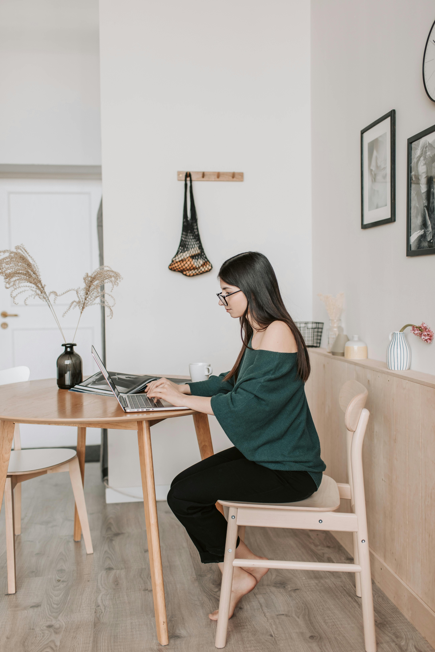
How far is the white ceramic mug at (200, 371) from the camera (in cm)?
185.8
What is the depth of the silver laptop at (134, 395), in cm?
160.9
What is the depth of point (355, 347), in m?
2.004
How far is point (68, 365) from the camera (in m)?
1.990
